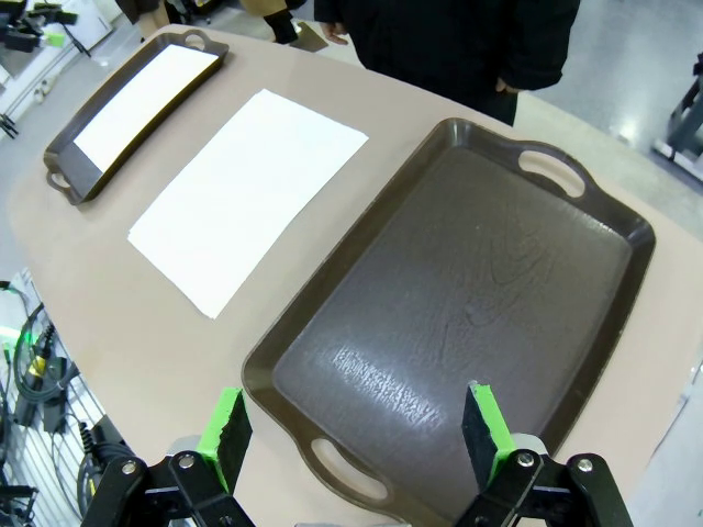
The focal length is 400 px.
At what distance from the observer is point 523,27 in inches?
18.99

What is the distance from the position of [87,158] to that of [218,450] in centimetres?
73.2

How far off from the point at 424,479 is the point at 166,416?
0.286 metres

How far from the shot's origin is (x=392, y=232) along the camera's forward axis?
0.422m

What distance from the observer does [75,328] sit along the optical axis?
0.466 m

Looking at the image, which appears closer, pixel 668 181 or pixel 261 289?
pixel 261 289

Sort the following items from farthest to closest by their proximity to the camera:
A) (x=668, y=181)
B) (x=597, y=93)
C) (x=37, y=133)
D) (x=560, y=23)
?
(x=37, y=133) > (x=597, y=93) > (x=668, y=181) > (x=560, y=23)

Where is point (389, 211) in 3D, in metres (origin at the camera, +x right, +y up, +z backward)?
(0.039, 0.067, -0.425)

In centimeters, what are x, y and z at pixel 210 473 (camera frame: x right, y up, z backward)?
(-3.5, -4.9, -8.3)

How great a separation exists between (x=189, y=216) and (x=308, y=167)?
0.562ft

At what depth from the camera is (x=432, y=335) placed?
371mm

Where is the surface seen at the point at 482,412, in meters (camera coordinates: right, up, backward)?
(0.040, -0.043, -0.112)

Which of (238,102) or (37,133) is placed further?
(37,133)

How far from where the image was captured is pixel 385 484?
321 mm

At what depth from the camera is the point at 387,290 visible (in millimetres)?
397

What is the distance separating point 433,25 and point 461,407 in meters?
0.560

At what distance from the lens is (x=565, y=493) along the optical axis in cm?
8.0

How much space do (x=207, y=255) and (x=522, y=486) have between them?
0.449 m

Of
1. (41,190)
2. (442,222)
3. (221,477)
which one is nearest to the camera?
(221,477)

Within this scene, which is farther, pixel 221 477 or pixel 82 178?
pixel 82 178

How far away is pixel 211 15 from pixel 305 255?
263.6 centimetres

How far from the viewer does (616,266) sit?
1.170 ft

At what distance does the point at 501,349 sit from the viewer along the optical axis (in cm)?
35.2
